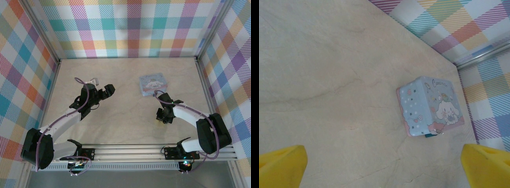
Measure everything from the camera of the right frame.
Give the depth of the tin at pixel (429, 106) relative to the camera. Use centimeters. Format: JSON
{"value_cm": 32.4}
I'm curious how wide the tin at pixel (429, 106) is. Use centimeters. Format: JSON
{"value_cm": 12.6}
